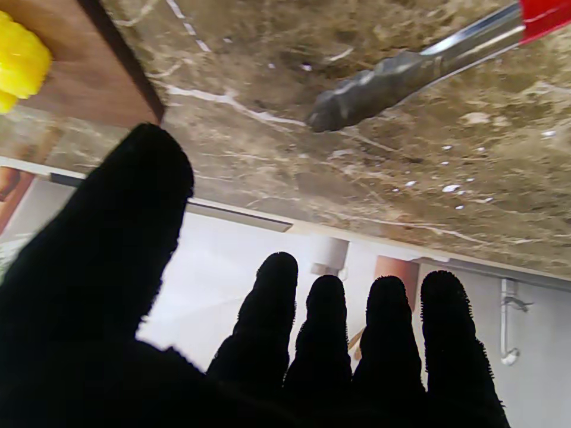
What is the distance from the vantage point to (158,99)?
285mm

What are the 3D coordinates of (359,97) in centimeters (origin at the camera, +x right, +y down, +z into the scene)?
(4.9, -7.6, 21.1)

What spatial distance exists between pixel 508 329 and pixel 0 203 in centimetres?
96.7

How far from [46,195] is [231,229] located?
39.2cm

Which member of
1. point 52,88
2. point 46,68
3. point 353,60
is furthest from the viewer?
point 52,88

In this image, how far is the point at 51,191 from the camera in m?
0.67

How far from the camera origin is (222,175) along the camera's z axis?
0.42m

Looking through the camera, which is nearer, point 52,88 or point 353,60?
point 353,60

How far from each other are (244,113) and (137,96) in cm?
8.9

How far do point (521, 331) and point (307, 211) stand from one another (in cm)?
38.8

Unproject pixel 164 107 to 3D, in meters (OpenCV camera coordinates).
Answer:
(-0.108, -0.095, 0.297)

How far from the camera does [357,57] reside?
0.599 ft

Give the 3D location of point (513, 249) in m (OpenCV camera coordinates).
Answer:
(0.260, 0.040, 0.357)

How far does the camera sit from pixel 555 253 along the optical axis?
0.33 m

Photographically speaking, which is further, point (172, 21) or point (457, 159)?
point (457, 159)

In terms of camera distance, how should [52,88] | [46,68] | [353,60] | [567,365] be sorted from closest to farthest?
[353,60]
[46,68]
[52,88]
[567,365]

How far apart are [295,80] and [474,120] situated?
0.12 metres

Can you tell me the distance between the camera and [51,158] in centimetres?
52.0

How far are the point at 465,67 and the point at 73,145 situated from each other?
0.47 m

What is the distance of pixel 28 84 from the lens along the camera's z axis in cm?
23.2

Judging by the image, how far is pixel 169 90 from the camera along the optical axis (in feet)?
0.89

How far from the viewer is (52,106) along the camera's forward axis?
32.8 cm

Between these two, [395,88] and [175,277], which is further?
[175,277]
